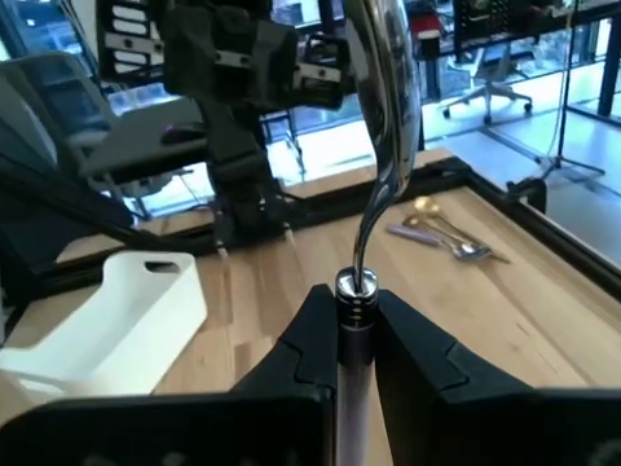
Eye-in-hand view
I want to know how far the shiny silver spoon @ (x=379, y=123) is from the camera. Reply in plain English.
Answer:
Measured from the camera, the shiny silver spoon @ (x=379, y=123) is 79 mm away.
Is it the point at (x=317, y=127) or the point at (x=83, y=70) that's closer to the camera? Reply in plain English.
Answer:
Of the point at (x=317, y=127) and the point at (x=83, y=70), the lower depth value goes to the point at (x=83, y=70).
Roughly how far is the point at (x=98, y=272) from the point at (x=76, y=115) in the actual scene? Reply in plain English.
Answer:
The Euclidean distance from the point at (x=98, y=272) to the point at (x=76, y=115) measures 1549 mm.
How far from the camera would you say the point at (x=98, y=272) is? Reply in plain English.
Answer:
In camera coordinates, the point at (x=98, y=272) has a depth of 664 mm.
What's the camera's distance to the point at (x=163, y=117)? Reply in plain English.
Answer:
From the lens, the point at (x=163, y=117) is about 1266 mm away.
